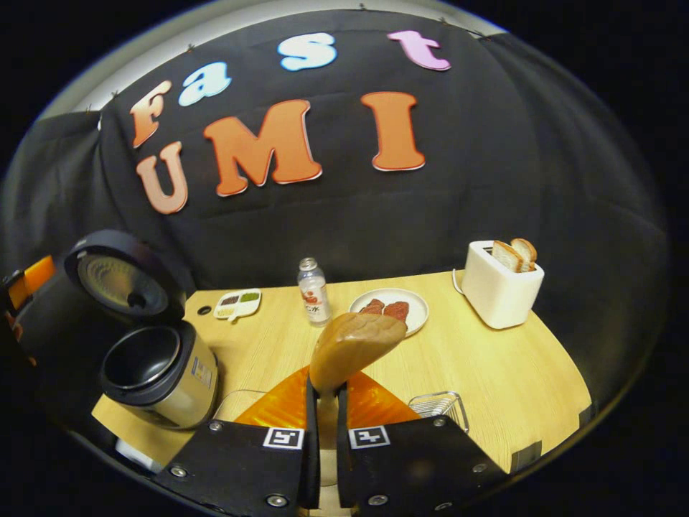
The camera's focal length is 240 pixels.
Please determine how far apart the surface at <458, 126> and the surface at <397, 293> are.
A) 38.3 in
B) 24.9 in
B)
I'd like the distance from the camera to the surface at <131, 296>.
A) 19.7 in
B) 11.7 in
B)
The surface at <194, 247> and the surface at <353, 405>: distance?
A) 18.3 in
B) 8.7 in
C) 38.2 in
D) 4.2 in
C)
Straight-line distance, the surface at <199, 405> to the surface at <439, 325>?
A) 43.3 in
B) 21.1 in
B)
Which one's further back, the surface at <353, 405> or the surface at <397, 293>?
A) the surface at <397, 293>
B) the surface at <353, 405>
A)
